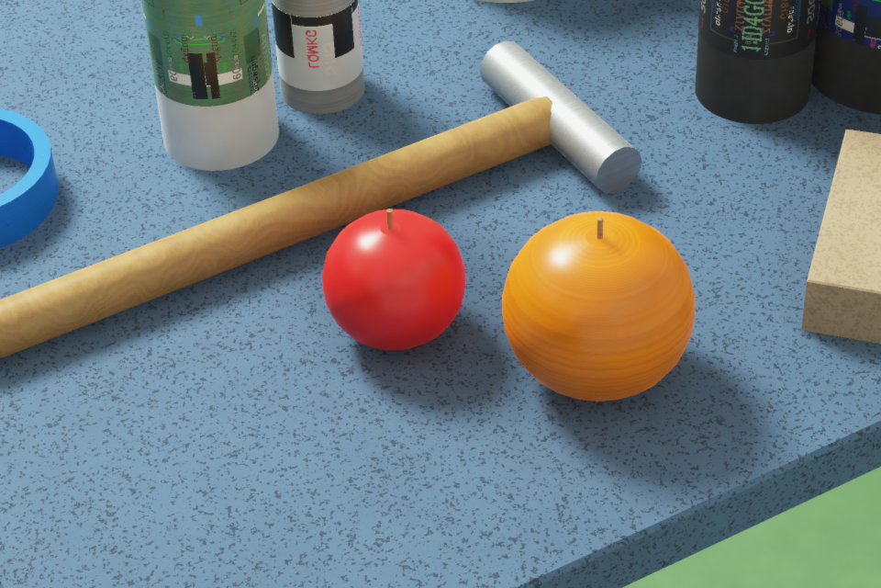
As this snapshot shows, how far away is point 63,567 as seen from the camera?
2.749 ft

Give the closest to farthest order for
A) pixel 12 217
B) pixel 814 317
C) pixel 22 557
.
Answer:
pixel 22 557
pixel 814 317
pixel 12 217

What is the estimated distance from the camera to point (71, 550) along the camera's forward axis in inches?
33.25

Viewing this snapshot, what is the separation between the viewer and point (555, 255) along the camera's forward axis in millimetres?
862

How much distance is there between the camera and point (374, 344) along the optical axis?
91.0 centimetres

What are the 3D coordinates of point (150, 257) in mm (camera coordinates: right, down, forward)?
(-135, -17, 948)

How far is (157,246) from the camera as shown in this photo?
0.953 metres

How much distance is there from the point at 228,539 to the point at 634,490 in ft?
0.561

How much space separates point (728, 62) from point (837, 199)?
0.115 meters

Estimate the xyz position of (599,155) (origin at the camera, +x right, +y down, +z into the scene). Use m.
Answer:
(0.078, -0.067, 0.997)

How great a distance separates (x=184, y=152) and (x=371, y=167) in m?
0.106

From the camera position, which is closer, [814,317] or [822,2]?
[814,317]

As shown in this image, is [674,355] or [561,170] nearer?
[674,355]

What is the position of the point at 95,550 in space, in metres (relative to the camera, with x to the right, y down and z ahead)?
(-0.142, 0.106, 0.844)

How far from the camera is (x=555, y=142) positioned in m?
1.024

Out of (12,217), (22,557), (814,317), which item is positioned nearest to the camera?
(22,557)

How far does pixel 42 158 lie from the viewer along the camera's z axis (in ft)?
3.314

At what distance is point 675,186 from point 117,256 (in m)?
0.277

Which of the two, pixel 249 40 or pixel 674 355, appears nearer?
pixel 674 355

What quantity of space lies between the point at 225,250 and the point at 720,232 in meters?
0.238

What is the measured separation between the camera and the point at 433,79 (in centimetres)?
109.1

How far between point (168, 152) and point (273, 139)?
54mm

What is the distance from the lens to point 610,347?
852 mm
